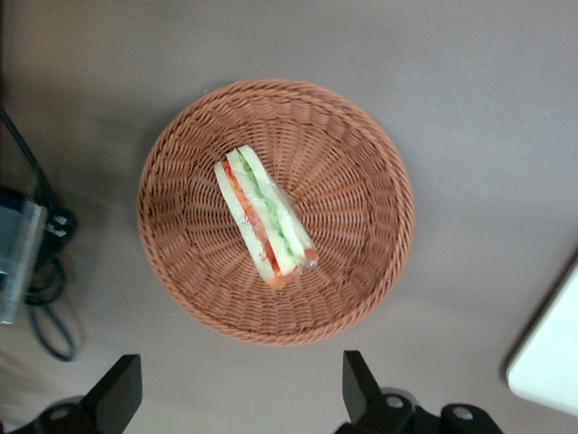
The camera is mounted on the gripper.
### The spot at pixel (510, 402) — depth, in inches? Number only.
19.2

### How far is the whole basket @ (362, 271) from me, looking through this camera, in inches? Number only.
16.1

### Could you estimate how far the spot at pixel (253, 374) is from the camera, in inches? Number only.
19.6

